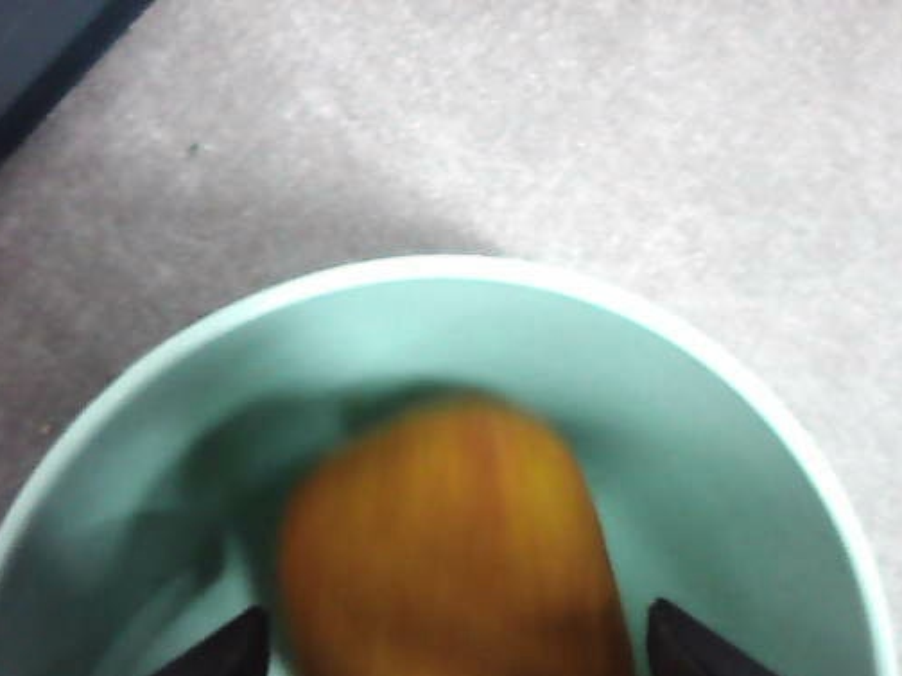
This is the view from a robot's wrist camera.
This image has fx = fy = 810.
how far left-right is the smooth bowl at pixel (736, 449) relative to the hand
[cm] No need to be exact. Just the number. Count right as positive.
+4

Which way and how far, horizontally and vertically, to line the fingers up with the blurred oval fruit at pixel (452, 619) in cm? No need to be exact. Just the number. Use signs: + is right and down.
(+0, -1)

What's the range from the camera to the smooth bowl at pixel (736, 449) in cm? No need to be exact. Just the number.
12

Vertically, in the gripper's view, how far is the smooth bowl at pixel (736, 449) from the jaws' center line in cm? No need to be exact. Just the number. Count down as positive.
-3

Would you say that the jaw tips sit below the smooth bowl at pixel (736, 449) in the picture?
yes

